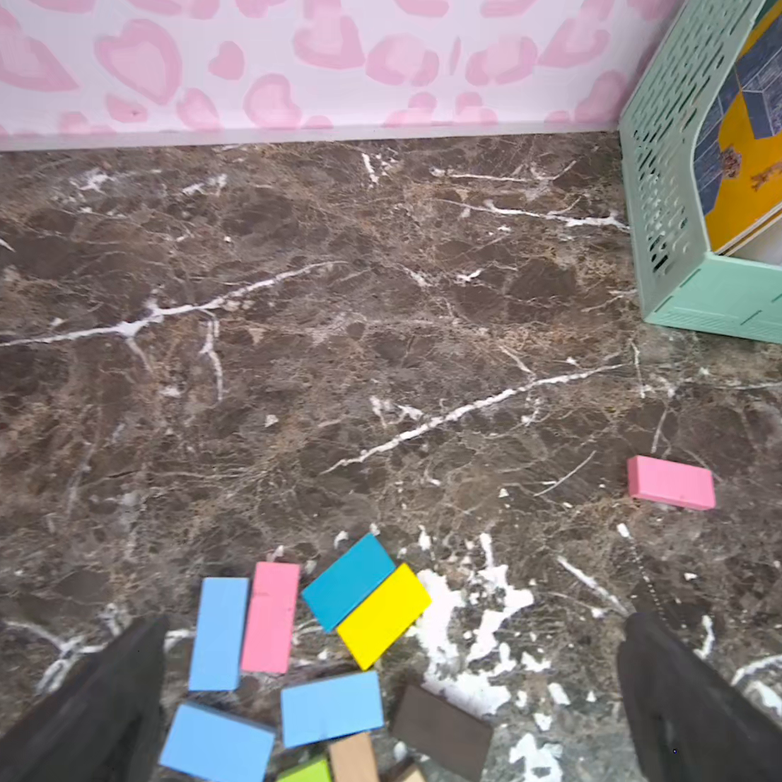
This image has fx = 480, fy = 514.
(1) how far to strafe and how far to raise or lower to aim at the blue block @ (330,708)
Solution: left 0.039 metres / down 0.218 metres
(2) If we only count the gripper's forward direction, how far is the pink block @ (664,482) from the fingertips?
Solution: 0.233 metres
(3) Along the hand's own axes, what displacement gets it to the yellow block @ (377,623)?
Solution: left 0.011 metres / down 0.192 metres / forward 0.148 metres
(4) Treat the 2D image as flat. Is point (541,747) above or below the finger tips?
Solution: below
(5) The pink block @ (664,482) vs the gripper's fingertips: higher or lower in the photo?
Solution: higher
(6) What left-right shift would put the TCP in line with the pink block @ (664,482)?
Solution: right 0.213 metres
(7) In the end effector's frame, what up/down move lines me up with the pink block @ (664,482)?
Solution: down 0.152 metres
